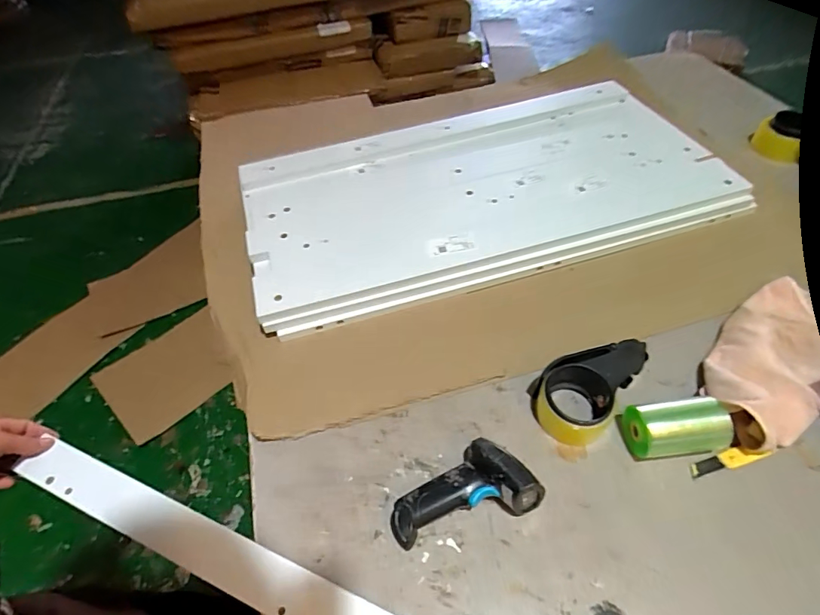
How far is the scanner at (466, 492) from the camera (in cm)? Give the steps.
Edge pixels: (391, 533), (543, 486)
Actual size ≈ 17.3 cm
Size in pixels = √((543 − 391)² + (533 − 486)²) = 159 px
Focal length ≈ 460 px
Distance from the camera = focal length × actual size / size in pixels = 460 × 17.3 / 159 = 50.1 cm
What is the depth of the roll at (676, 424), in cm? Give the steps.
Edge pixels: (621, 433), (732, 421)
Actual size ≈ 12.7 cm
Size in pixels = √((732 − 621)² + (433 − 421)²) = 112 px
Distance from the camera = focal length × actual size / size in pixels = 460 × 12.7 / 112 = 52.2 cm
